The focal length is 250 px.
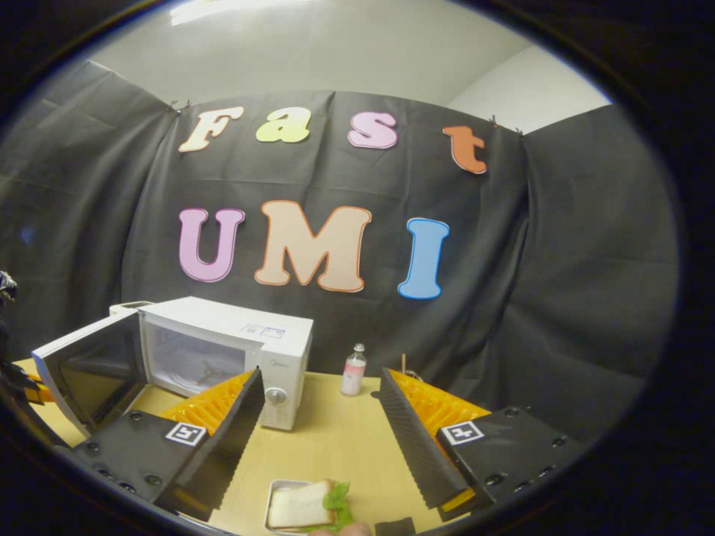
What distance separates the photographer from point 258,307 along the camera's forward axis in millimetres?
763

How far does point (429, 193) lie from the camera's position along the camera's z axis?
2.644ft

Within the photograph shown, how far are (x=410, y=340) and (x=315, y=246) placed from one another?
0.509 m

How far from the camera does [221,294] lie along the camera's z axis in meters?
0.750

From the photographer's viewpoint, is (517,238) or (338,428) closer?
(338,428)

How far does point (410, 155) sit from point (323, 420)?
3.342ft

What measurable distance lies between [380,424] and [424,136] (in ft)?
3.712

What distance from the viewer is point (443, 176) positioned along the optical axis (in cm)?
80.6

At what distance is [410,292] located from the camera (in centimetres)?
81.3

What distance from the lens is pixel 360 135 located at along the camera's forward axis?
0.800 metres

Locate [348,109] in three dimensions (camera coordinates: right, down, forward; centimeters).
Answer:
(-1.0, -77.1, 80.7)

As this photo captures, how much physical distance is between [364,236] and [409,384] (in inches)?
27.56

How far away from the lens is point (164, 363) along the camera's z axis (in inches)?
16.45

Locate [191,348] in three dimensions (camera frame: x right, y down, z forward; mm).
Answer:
(-493, 276, 550)

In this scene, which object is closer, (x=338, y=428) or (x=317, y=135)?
(x=338, y=428)

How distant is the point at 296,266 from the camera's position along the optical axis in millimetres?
774

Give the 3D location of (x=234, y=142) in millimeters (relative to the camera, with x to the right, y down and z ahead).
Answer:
(-483, -597, 756)

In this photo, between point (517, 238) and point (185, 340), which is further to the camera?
point (517, 238)

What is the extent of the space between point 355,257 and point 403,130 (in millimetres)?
626

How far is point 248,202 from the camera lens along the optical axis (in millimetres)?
759

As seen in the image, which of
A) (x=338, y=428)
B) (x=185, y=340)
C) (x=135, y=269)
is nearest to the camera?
(x=338, y=428)

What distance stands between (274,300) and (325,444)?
0.547 meters

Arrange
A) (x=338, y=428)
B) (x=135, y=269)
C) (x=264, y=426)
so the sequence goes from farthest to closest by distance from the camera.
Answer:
1. (x=135, y=269)
2. (x=338, y=428)
3. (x=264, y=426)
